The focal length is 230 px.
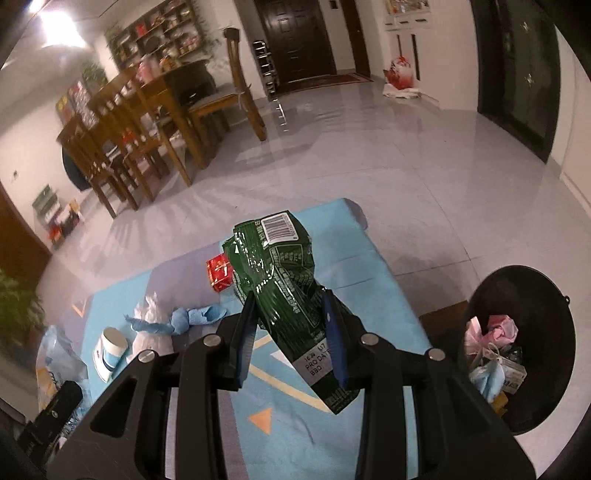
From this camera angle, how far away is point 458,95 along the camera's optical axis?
130.5 cm

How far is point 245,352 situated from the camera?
0.080 meters

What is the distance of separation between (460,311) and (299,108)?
224.0 cm

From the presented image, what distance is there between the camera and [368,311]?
268 mm

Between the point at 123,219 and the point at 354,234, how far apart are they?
1.807m

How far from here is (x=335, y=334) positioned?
0.083 m

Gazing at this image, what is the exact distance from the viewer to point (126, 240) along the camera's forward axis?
1.207 metres

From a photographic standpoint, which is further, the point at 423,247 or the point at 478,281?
the point at 423,247

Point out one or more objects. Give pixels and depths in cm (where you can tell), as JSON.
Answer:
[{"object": "potted plant", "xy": [15, 314]}, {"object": "red wrapper", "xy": [220, 273], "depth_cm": 34.3}, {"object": "dark door", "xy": [296, 37]}, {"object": "black trash bin", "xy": [517, 347]}, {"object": "crumpled green snack bag", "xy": [281, 273], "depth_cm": 11.3}]

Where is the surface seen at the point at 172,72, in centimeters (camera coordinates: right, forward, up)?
(-79.7, 103.4, 110.4)

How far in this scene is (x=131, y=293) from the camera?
386 mm

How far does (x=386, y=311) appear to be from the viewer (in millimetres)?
261

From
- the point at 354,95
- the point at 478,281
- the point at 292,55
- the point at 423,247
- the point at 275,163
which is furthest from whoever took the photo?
the point at 292,55

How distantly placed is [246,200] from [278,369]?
0.937 meters

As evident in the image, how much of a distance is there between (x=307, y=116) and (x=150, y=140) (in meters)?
1.293

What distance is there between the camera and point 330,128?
1.468 meters

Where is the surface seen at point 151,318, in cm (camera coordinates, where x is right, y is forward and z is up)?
(-21.6, 28.5, -12.0)

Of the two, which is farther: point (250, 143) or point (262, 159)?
point (250, 143)
